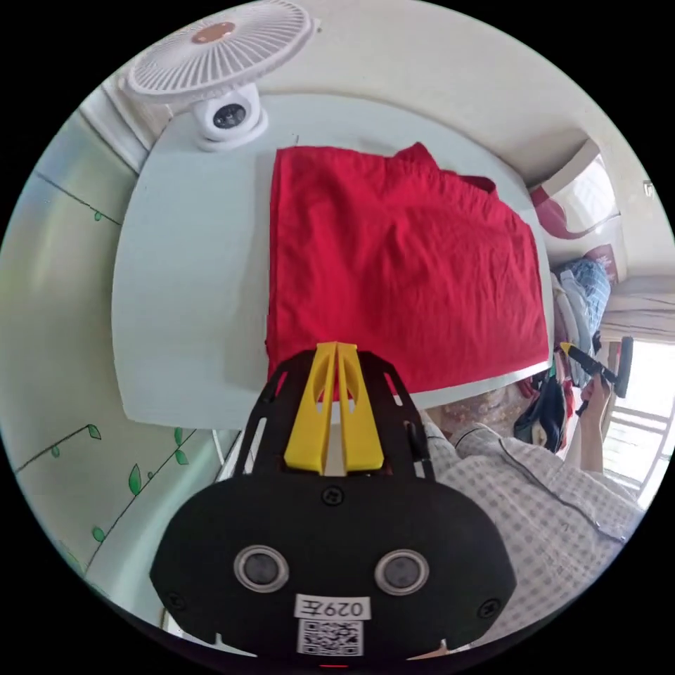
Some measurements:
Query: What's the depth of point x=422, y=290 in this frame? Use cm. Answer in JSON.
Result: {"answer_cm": 21.6}
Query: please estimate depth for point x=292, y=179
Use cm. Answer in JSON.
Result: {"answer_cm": 18.2}
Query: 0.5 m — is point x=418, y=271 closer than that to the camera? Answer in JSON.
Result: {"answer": true}
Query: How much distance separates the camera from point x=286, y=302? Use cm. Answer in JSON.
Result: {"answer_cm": 19.5}
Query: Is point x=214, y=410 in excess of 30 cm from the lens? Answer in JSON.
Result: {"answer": false}
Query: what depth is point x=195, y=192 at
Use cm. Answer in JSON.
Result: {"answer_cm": 16.5}
